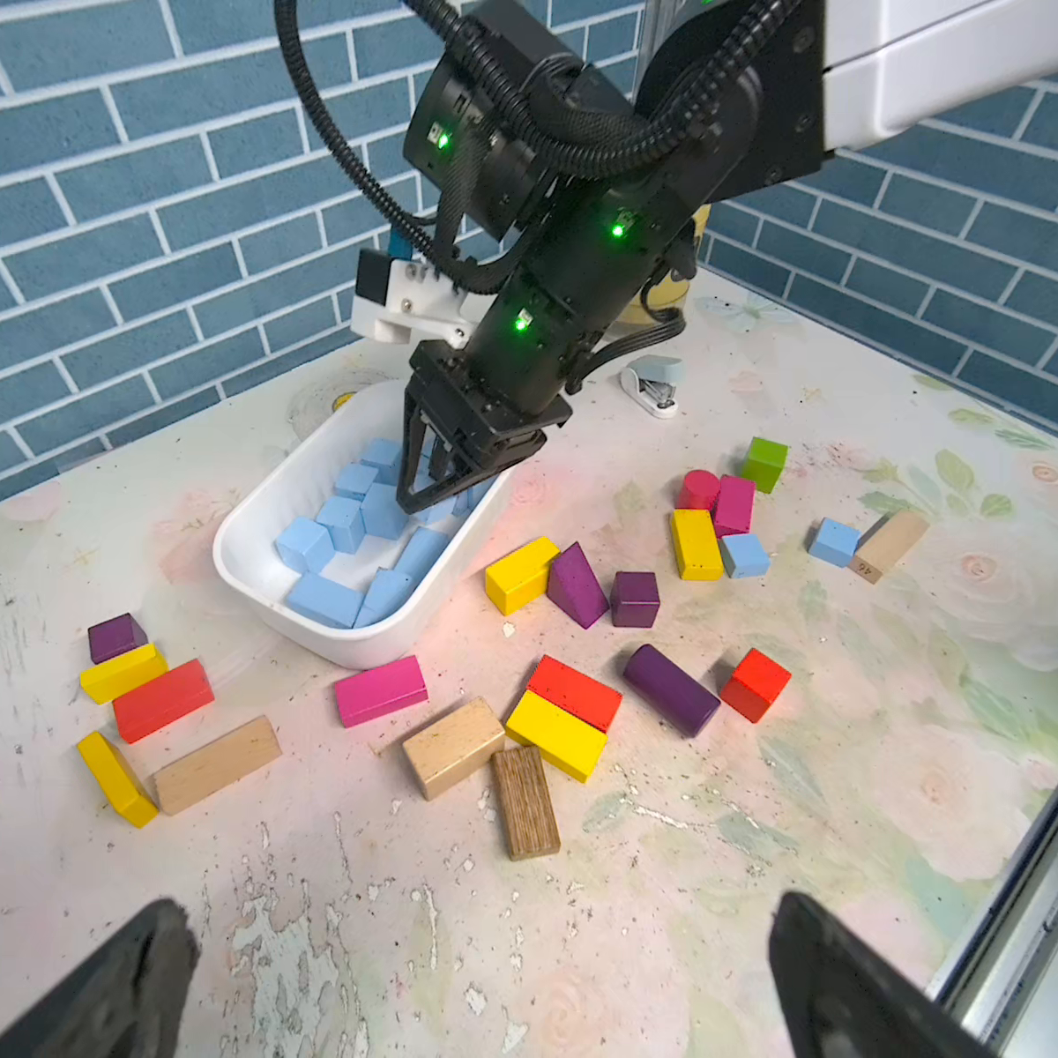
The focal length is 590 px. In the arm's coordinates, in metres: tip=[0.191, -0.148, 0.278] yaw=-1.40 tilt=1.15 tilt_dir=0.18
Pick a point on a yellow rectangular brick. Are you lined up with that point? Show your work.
Yellow rectangular brick: at (569, 743)
Spot straight below the gripper: (481, 1025)
Offset right in the image ≈ 0.056 m
Offset up in the image ≈ 0.134 m
Image right, in the arm's axes = (cos(yaw), sin(yaw)) = (cos(-1.40), sin(-1.40)) = (0.170, -0.985)
Image up, in the arm's axes = (-sin(yaw), cos(yaw)) = (0.985, 0.170)
Move = offset right × image right + offset up × image up = 0.056 × (0.170, -0.985) + 0.134 × (0.985, 0.170) = (0.142, -0.032) m
Target = tip + move = (0.191, -0.148) + (0.142, -0.032) = (0.333, -0.180) m
Distance to move = √(0.142² + (-0.032)²) = 0.146 m
Lined up (within 0.02 m)? 0.146 ≥ 0.02, so no
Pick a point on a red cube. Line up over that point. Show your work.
Red cube: at (756, 685)
Spot straight below the gripper: (481, 1025)
Offset right in the image ≈ 0.179 m
Offset up in the image ≈ 0.165 m
Image right, in the arm's axes = (cos(yaw), sin(yaw)) = (cos(-1.40), sin(-1.40)) = (0.170, -0.985)
Image up, in the arm's axes = (-sin(yaw), cos(yaw)) = (0.985, 0.170)
Move = offset right × image right + offset up × image up = 0.179 × (0.170, -0.985) + 0.165 × (0.985, 0.170) = (0.193, -0.148) m
Target = tip + move = (0.191, -0.148) + (0.193, -0.148) = (0.384, -0.296) m
Distance to move = √(0.193² + (-0.148)²) = 0.243 m
Lined up before moving (within 0.02 m)? 0.243 ≥ 0.02, so no
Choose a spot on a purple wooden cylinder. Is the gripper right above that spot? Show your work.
Purple wooden cylinder: at (686, 703)
Spot straight below the gripper: (481, 1025)
Offset right in the image ≈ 0.130 m
Offset up in the image ≈ 0.153 m
Image right, in the arm's axes = (cos(yaw), sin(yaw)) = (cos(-1.40), sin(-1.40)) = (0.170, -0.985)
Image up, in the arm's axes = (-sin(yaw), cos(yaw)) = (0.985, 0.170)
Move = offset right × image right + offset up × image up = 0.130 × (0.170, -0.985) + 0.153 × (0.985, 0.170) = (0.173, -0.102) m
Target = tip + move = (0.191, -0.148) + (0.173, -0.102) = (0.364, -0.250) m
Distance to move = √(0.173² + (-0.102)²) = 0.201 m
Lined up (within 0.02 m)? 0.201 ≥ 0.02, so no
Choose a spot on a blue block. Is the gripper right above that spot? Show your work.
Blue block: at (304, 541)
Spot straight below the gripper: (481, 1025)
Offset right in the image ≈ -0.135 m
Offset up in the image ≈ 0.281 m
Image right, in the arm's axes = (cos(yaw), sin(yaw)) = (cos(-1.40), sin(-1.40)) = (0.170, -0.985)
Image up, in the arm's axes = (-sin(yaw), cos(yaw)) = (0.985, 0.170)
Move = offset right × image right + offset up × image up = -0.135 × (0.170, -0.985) + 0.281 × (0.985, 0.170) = (0.254, 0.181) m
Target = tip + move = (0.191, -0.148) + (0.254, 0.181) = (0.445, 0.033) m
Distance to move = √(0.254² + 0.181²) = 0.312 m
Lined up (within 0.02 m)? 0.312 ≥ 0.02, so no
